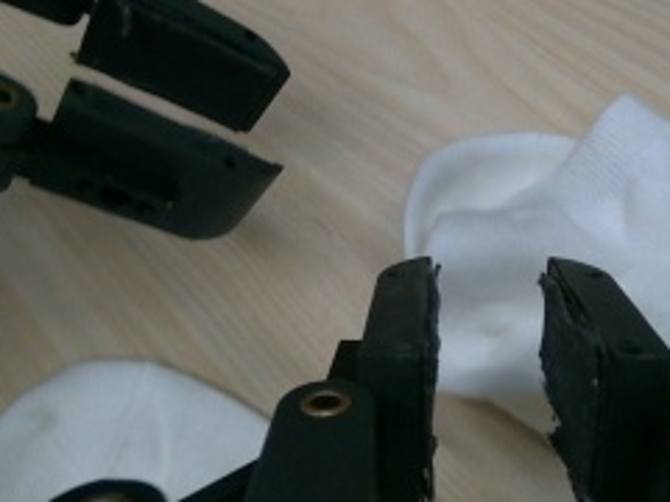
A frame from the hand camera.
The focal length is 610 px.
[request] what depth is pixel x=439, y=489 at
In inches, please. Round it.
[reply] 5 in
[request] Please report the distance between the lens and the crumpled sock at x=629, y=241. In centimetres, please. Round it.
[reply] 14 cm
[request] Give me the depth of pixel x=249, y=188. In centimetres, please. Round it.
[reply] 13 cm
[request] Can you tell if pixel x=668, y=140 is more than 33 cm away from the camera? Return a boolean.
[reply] false
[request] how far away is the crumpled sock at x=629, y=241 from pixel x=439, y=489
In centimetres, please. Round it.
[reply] 7 cm
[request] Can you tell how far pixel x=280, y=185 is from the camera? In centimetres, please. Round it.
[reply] 18 cm
